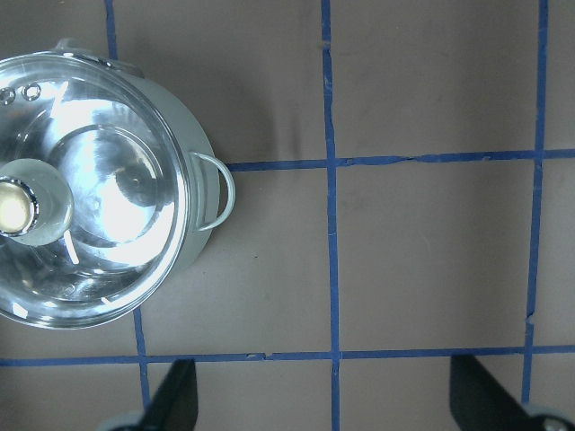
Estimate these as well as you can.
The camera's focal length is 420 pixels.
how far away is pixel 252,288 from the camera in this shot
Report lengths in cm.
=> Roughly 50.5 cm.
dist pixel 164,335 to pixel 82,162, in cm?
=> Roughly 23.0 cm.
How far are pixel 528,139 and pixel 252,288 from each other, in cm?
=> Roughly 36.3 cm.
How distant is pixel 332,322 from pixel 539,71, in cm?
=> Roughly 37.0 cm.
Can you tell if pixel 374,187 is more than 30 cm away from the camera?
=> Yes.
